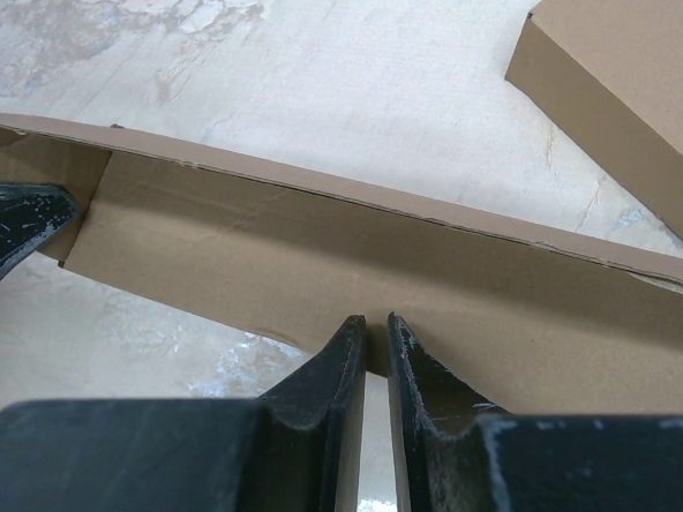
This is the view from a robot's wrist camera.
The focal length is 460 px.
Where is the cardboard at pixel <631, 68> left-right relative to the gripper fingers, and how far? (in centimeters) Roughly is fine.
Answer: right: 16 centimeters
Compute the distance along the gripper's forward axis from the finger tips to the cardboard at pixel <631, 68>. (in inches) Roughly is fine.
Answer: 8 inches
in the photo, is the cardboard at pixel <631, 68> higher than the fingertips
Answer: yes
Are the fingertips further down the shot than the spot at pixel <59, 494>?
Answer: no
